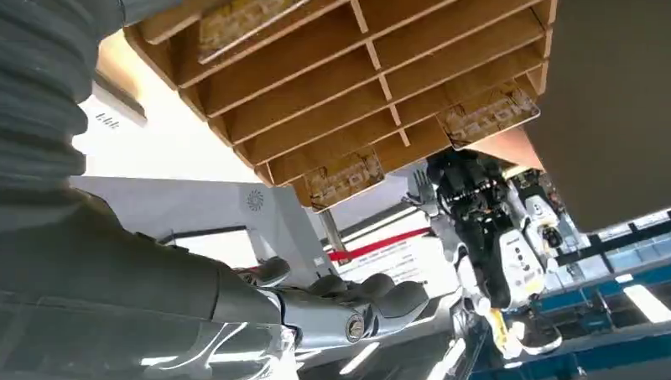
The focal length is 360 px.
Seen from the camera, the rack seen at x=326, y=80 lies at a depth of 22.0 cm.
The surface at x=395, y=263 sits 826.2 cm from the camera.
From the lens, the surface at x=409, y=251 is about 814.6 cm away.
